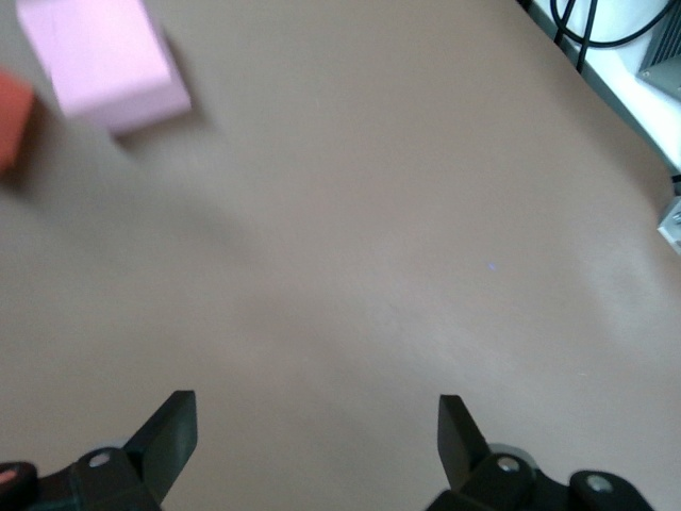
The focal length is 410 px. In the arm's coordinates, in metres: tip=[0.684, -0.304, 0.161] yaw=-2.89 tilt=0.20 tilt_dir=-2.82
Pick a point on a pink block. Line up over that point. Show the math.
Pink block: pixel (101, 53)
Where the gripper would land: (290, 325)
Error right in the picture ≈ -0.105 m
Error up in the picture ≈ 0.177 m
Picture right, in the arm's axes = (cos(yaw), sin(yaw)) = (cos(-2.89), sin(-2.89)) = (-0.969, -0.249)
Picture up, in the arm's axes = (-sin(yaw), cos(yaw)) = (0.249, -0.969)
Move = error right × picture right + error up × picture up = -0.105 × (-0.969, -0.249) + 0.177 × (0.249, -0.969) = (0.146, -0.145) m
Goal = tip + move = (0.684, -0.304) + (0.146, -0.145) = (0.830, -0.449) m
Length of the move = √(0.146² + (-0.145)²) = 0.206 m
Lined up already (within 0.02 m)? 0.206 ≥ 0.02, so no
